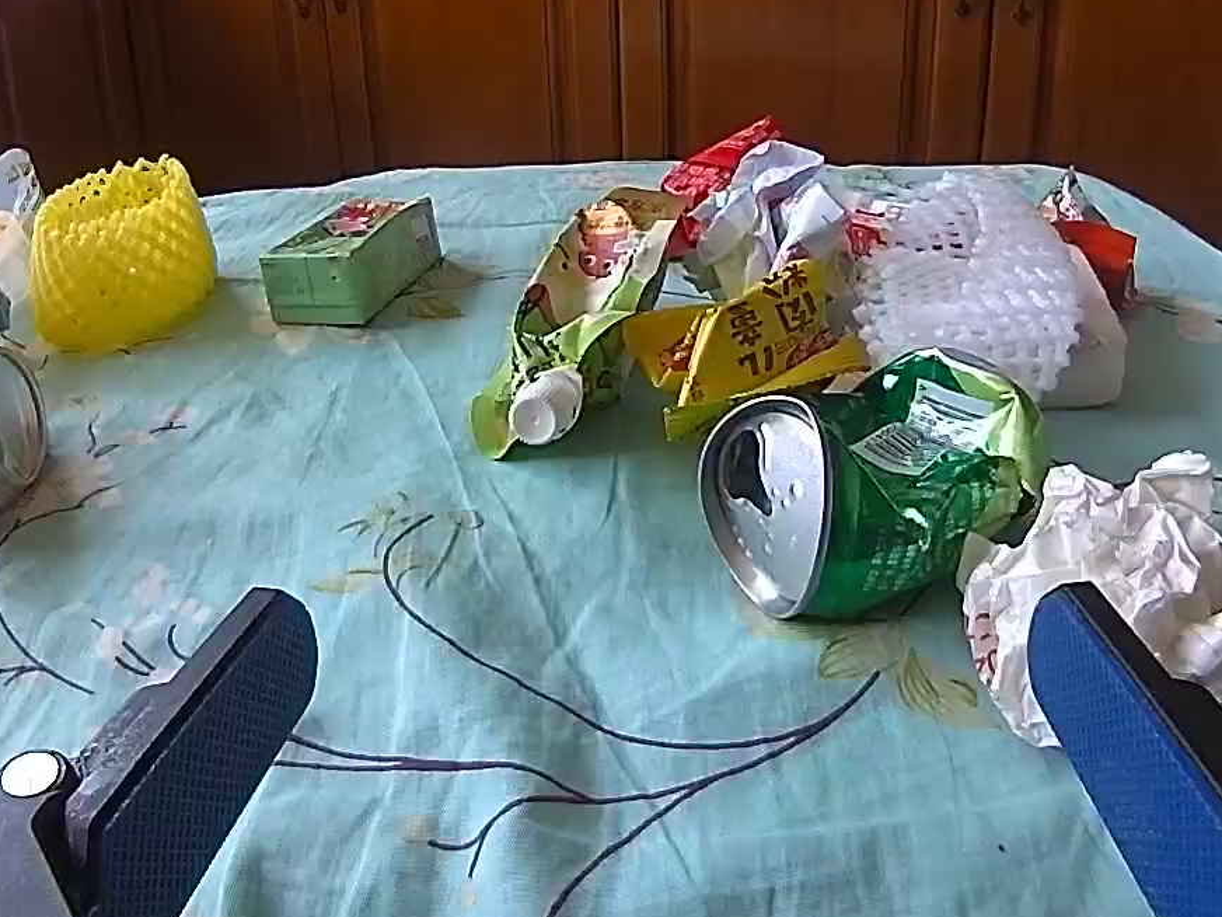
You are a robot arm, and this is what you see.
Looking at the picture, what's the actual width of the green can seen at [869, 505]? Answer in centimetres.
9.1 centimetres.
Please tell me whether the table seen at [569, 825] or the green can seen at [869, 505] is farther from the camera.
The green can.
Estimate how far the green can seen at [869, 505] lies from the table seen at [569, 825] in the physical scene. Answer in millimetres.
92 millimetres.
